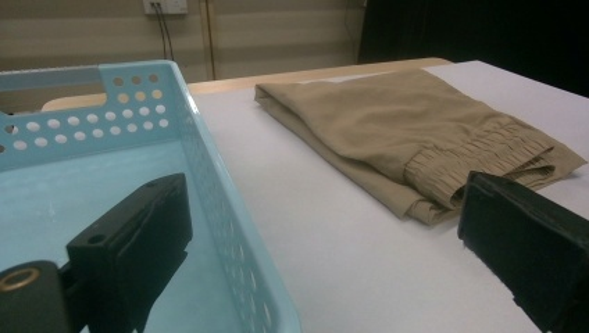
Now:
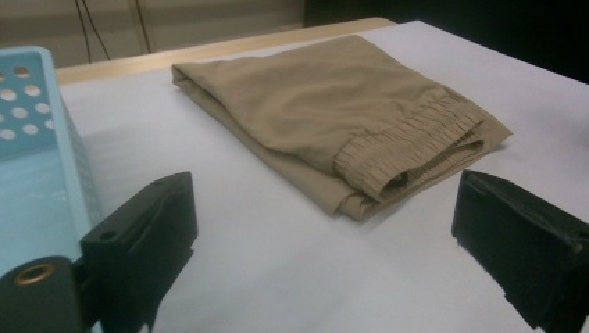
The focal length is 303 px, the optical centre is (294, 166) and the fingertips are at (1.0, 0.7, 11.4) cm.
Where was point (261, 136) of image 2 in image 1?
[335, 145]
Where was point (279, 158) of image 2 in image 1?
[351, 166]
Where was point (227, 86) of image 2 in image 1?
[305, 102]
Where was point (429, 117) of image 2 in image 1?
[496, 140]
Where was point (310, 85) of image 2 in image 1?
[378, 107]
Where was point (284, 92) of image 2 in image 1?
[354, 111]
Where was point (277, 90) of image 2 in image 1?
[348, 109]
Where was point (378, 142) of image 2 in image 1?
[446, 156]
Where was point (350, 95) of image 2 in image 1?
[416, 118]
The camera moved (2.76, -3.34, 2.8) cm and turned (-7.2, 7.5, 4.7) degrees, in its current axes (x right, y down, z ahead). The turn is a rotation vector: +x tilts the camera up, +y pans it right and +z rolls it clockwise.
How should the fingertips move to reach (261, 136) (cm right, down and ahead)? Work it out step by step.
Same point in image 1: (335, 145)
Lens distortion: small
With the camera's turn undone = (335, 145) rotated by (7.2, -7.5, -4.7) degrees = (292, 105)
Disparity in x = 292 - 261 = 31 px
Pixels from centre = 292 - 294 = -2 px
Depth = (focal length · move right - pixels from centre · move ahead) / disparity = (303 · 2.76 - (-2) · 2.8) / 31 = (836.28 - (-5.6)) / 31 = 841.88 / 31 = 27.2 cm
Right of the camera = (x - centre x) · depth / focal length = (261 - 294) · 27.2 / 303 = -3.0 cm
Down from the camera = (y - centre y) · depth / focal length = (136 - 166) · 27.2 / 303 = -2.7 cm
From the fingertips = (right, down, depth) - fingertips = (-3.0, -2.7, 27.2) - (1.0, 0.7, 11.4) = (-4.0, -3.4, 15.8) cm
Would closing now pinch that exact spot? no
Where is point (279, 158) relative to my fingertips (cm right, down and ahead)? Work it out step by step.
Same point in image 1: (351, 166)
Lens distortion: small
With the camera's turn undone = (351, 166) rotated by (7.2, -7.5, -4.7) degrees = (309, 125)
Disparity in y = 125 - 158 = -33 px
Pixels from centre = 125 - 166 = -41 px
Depth = (focal length · move down - pixels from centre · move ahead) / disparity = (303 · (-3.34) - (-41) · 2.8) / (-33) = (-1012.02 - (-114.8)) / (-33) = -897.22 / (-33) = 27.2 cm
Right of the camera = (x - centre x) · depth / focal length = (279 - 294) · 27.2 / 303 = -1.3 cm
Down from the camera = (y - centre y) · depth / focal length = (158 - 166) · 27.2 / 303 = -0.7 cm
From the fingertips = (right, down, depth) - fingertips = (-1.3, -0.7, 27.2) - (1.0, 0.7, 11.4) = (-2.3, -1.4, 15.8) cm
Would closing now pinch that exact spot? no
